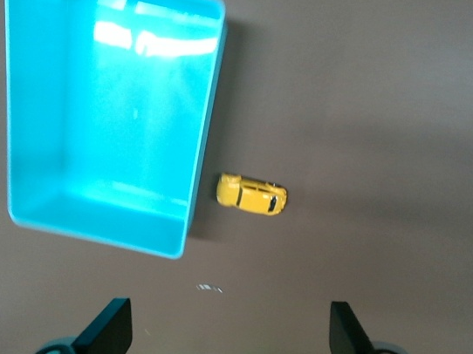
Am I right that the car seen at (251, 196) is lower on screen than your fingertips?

No

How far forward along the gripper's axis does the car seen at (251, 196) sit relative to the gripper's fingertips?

About 33.9 centimetres

